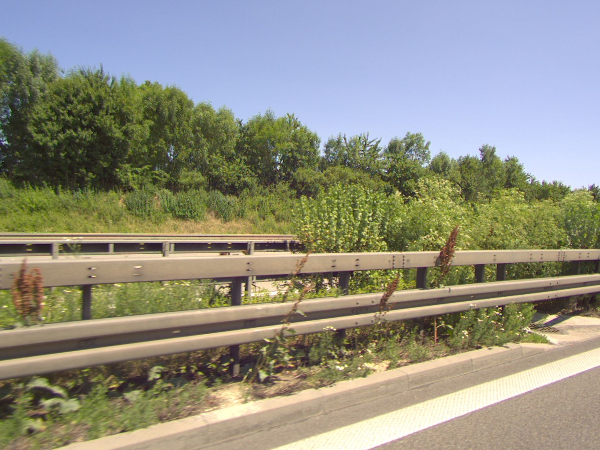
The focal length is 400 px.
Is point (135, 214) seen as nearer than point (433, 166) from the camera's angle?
Yes

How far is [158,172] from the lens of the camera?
29.3 meters

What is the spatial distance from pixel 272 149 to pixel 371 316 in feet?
118

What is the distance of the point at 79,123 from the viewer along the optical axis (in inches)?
991

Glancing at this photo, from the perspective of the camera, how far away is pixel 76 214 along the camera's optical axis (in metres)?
23.0

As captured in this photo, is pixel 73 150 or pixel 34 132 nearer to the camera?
pixel 34 132

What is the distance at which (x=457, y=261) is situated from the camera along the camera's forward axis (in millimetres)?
5499

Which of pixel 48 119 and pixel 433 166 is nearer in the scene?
pixel 48 119

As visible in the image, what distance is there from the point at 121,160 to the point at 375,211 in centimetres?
2576

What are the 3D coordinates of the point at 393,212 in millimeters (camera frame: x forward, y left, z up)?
(6961, -1607, 209)

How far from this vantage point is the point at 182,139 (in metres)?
32.4

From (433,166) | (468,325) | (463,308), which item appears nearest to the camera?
(463,308)

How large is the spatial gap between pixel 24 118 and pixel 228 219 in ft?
47.6

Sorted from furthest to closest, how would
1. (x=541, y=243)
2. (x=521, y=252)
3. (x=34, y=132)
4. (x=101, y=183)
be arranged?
(x=101, y=183) → (x=34, y=132) → (x=541, y=243) → (x=521, y=252)

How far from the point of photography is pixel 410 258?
16.6 feet

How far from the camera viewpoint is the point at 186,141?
32.6 m

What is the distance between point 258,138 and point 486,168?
3445 cm

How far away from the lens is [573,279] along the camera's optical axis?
23.5 ft

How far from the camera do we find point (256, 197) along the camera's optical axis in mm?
32357

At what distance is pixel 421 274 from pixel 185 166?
2653 cm

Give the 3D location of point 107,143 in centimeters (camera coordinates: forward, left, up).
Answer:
(2625, 1305, 531)

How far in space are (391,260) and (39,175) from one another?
26498 mm

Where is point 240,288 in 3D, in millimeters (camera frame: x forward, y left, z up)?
(6040, 916, -939)
